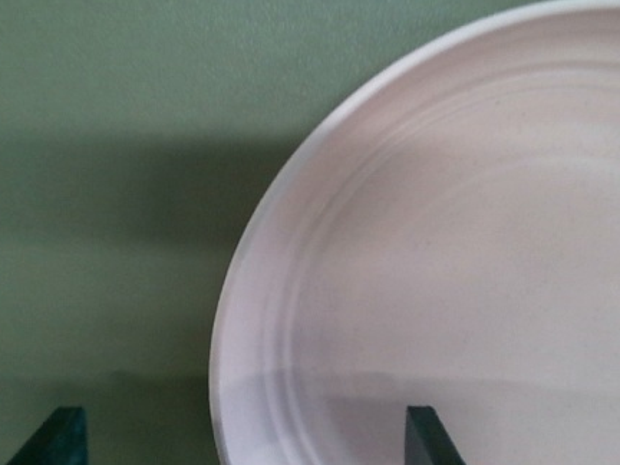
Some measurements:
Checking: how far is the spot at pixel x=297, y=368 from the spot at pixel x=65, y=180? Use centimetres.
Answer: 8.7 centimeters.
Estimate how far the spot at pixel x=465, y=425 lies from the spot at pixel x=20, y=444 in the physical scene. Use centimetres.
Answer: 14.1 centimeters.
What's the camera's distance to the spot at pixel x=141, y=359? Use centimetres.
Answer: 17.1 centimeters.
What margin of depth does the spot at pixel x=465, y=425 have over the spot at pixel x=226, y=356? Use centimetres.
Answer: 2.8 centimeters.
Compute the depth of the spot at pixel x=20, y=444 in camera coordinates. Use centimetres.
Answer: 17.5 centimeters.
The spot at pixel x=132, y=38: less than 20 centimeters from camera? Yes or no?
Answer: Yes.
